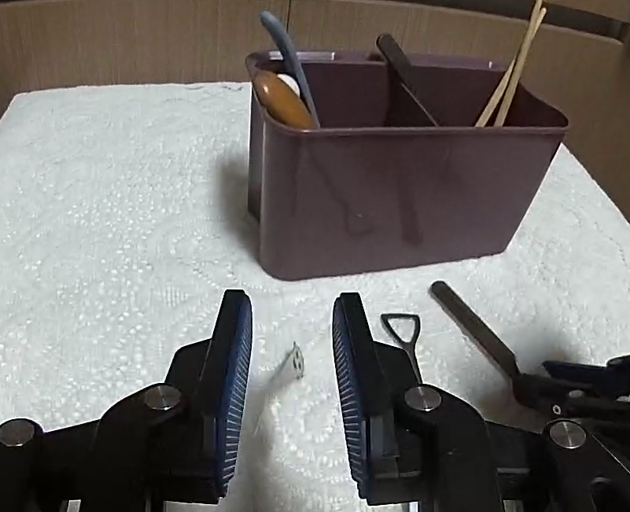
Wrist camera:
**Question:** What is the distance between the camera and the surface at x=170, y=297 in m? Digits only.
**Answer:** 0.266

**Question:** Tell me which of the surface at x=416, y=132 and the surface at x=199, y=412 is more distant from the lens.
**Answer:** surface at x=416, y=132

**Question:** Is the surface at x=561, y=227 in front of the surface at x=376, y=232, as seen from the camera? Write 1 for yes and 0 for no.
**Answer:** 0

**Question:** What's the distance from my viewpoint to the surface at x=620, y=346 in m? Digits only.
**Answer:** 0.278

